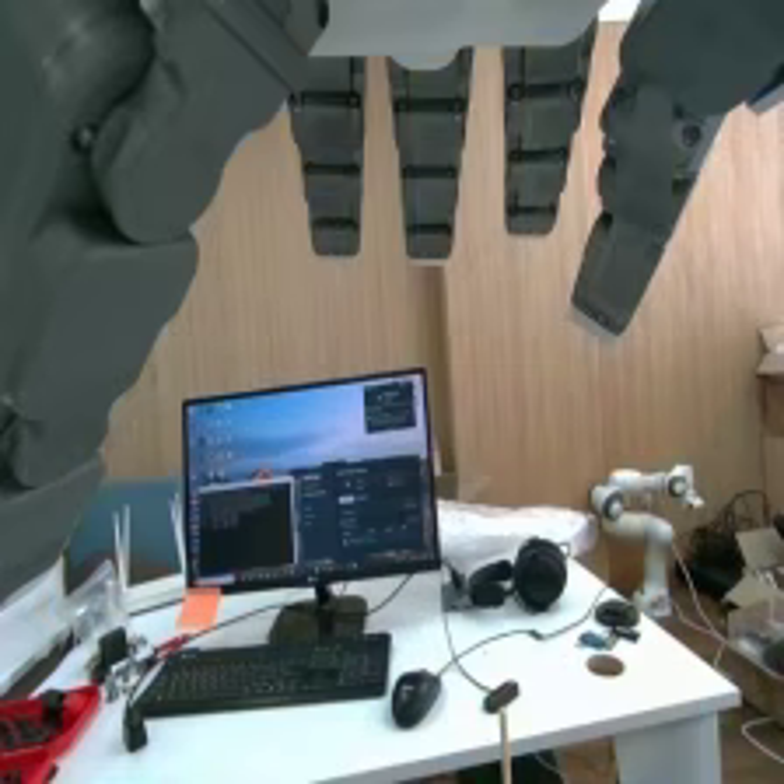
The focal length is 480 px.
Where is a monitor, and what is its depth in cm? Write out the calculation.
Location: (323, 484)
Edge pixels: (188, 495), (432, 470)
Apparent size = √((432 - 188)² + (495 - 470)²) = 245 px
Real size ≈ 52.7 cm
Depth = focal length × real size / apparent size = 480 × 52.7 / 245 = 103.2 cm
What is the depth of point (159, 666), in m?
0.95
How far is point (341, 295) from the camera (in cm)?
274.3
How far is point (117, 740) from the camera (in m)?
0.76
